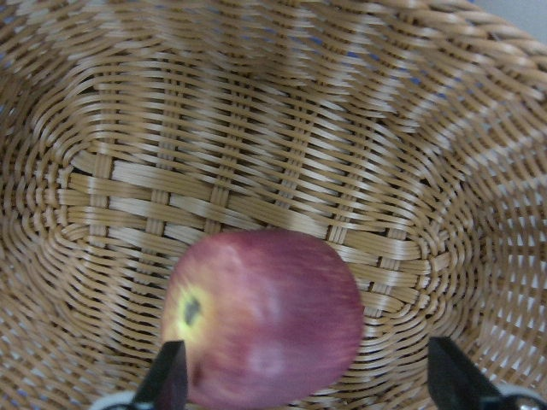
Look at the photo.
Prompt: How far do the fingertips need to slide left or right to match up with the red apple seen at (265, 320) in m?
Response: left by 0.016 meters

